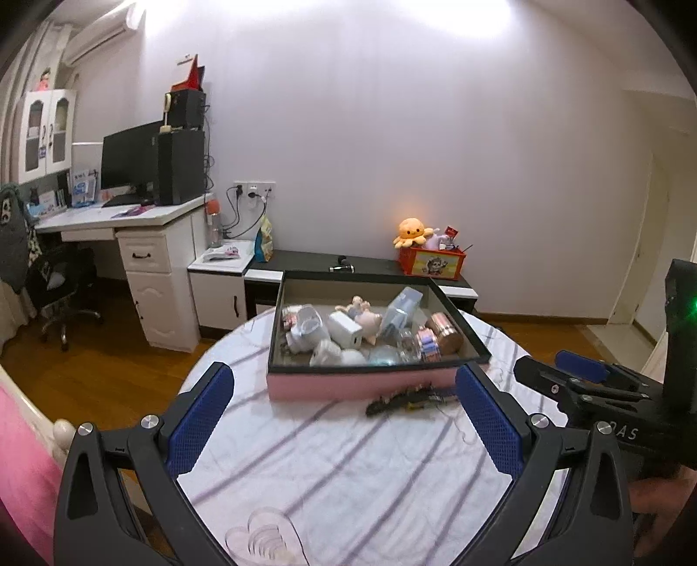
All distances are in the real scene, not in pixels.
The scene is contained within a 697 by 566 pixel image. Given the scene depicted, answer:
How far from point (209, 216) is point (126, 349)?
35.83 inches

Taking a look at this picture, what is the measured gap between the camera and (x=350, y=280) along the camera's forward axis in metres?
0.487

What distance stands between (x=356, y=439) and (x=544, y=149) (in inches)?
77.03

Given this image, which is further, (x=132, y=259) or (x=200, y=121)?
(x=200, y=121)

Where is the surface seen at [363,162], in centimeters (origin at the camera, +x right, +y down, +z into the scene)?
(11.4, -66.3, 132.2)

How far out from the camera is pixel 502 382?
0.334 meters

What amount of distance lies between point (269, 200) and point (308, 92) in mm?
643

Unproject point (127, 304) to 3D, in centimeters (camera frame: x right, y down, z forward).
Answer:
(-153.5, 12.6, 147.1)

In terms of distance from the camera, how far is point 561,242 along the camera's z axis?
1.513 metres

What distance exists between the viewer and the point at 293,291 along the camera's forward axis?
0.475m

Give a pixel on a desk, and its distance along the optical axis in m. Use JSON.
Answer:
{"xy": [131, 218], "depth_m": 0.871}

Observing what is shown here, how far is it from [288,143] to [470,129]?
1.027 meters

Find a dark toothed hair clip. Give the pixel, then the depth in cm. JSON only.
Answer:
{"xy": [404, 398], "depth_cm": 29.0}

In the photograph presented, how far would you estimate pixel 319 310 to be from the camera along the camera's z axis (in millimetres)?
464

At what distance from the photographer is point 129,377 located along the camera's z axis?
0.984 m

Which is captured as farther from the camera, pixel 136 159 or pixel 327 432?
pixel 136 159

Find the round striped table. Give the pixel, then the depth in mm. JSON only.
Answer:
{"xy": [349, 458], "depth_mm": 232}

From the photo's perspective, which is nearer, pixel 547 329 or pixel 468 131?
pixel 468 131

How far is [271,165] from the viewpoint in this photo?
131.3 cm

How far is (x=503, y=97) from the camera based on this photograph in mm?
1096
